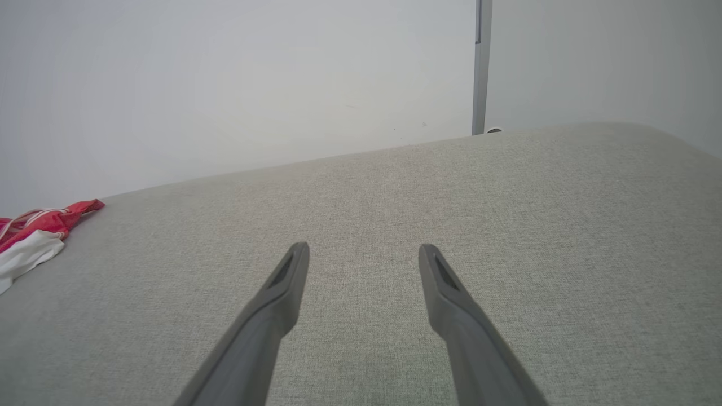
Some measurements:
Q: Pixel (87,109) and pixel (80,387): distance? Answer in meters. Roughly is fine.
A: 0.72 m.
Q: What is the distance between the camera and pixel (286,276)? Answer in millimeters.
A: 88 mm.
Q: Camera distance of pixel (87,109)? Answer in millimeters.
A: 622 mm.
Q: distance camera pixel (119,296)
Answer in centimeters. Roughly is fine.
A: 26 cm.
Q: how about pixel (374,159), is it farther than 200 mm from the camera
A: Yes.
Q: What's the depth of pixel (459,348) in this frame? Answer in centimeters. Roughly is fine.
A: 7 cm.
